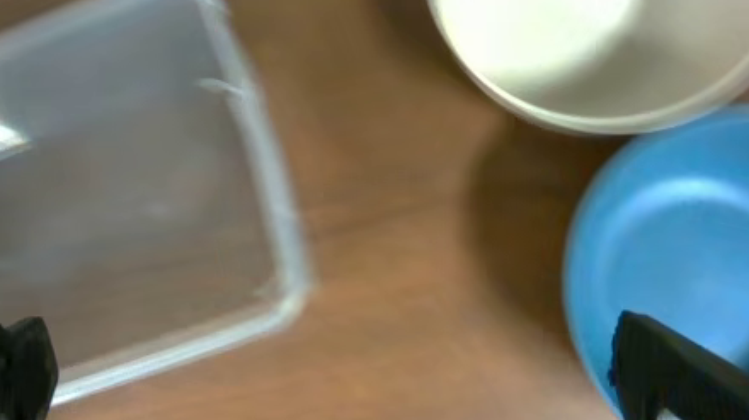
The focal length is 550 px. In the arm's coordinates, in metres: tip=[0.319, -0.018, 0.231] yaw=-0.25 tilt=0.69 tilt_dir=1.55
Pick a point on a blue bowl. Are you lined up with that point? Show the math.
Blue bowl: at (719, 235)
Spot straight below the gripper: (395, 299)
Gap right in the image ≈ 0.177 m
Gap up in the image ≈ 0.035 m
Image right, in the arm's axes = (cos(yaw), sin(yaw)) = (cos(-0.25), sin(-0.25)) = (0.969, -0.247)
Image up, in the arm's axes = (-sin(yaw), cos(yaw)) = (0.247, 0.969)
Move = gap right * image right + gap up * image up = 0.177 * (0.969, -0.247) + 0.035 * (0.247, 0.969) = (0.180, -0.010) m
Target = tip + move = (0.319, -0.018) + (0.180, -0.010) = (0.499, -0.028) m
Length of the move = sqrt(0.180^2 + (-0.010)^2) = 0.180 m
Lined up (within 0.02 m)? 0.180 >= 0.02, so no
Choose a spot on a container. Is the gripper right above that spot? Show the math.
Container: at (45, 181)
Spot straight below the gripper: (395, 299)
Gap right in the image ≈ -0.240 m
Gap up in the image ≈ 0.078 m
Image right, in the arm's axes = (cos(yaw), sin(yaw)) = (cos(-0.25), sin(-0.25)) = (0.969, -0.247)
Image up, in the arm's axes = (-sin(yaw), cos(yaw)) = (0.247, 0.969)
Move = gap right * image right + gap up * image up = -0.240 * (0.969, -0.247) + 0.078 * (0.247, 0.969) = (-0.213, 0.135) m
Target = tip + move = (0.319, -0.018) + (-0.213, 0.135) = (0.106, 0.117) m
Length of the move = sqrt((-0.213)^2 + 0.135^2) = 0.252 m
Lined up (within 0.02 m)? 0.252 >= 0.02, so no
